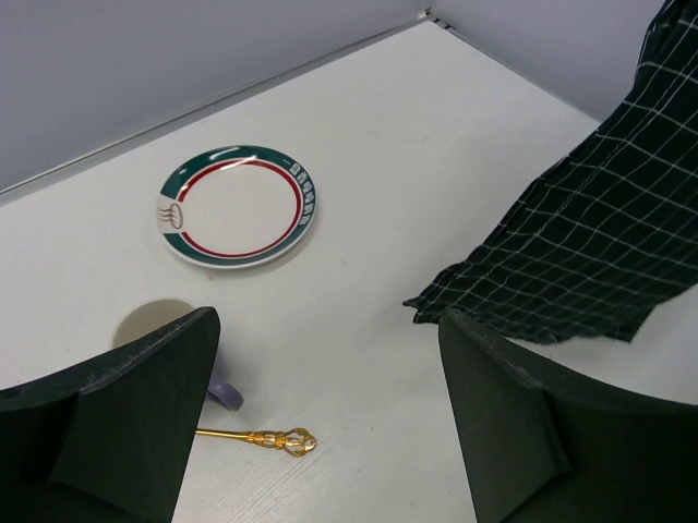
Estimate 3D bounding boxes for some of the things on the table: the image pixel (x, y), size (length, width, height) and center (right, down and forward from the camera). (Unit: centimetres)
- white plate: [230, 207], [19.4, 18.5, 1.6], [-14.2, -7.3, 54.4] cm

